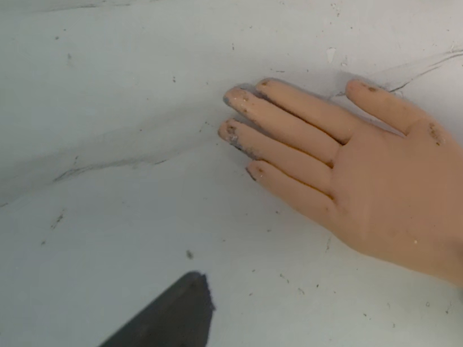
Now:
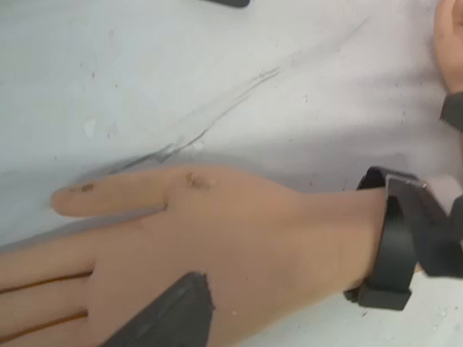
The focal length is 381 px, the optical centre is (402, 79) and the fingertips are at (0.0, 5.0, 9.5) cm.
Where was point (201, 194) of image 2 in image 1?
[433, 144]
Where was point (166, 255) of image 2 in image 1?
[393, 169]
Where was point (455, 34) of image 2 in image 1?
out of view
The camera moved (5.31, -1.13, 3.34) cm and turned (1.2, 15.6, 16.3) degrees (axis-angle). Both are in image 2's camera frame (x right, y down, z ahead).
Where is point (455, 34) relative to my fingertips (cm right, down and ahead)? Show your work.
In image 1: out of view, so can't triangulate
Estimated depth ≈ 34.0 cm
Right of the camera ≈ 4.7 cm
Down from the camera ≈ -3.7 cm
From the fingertips = (right, down, depth) − fingertips = (4.7, -3.7, 34.0) − (0.0, 5.0, 9.5) = (4.7, -8.7, 24.5) cm
Between the fingers? no
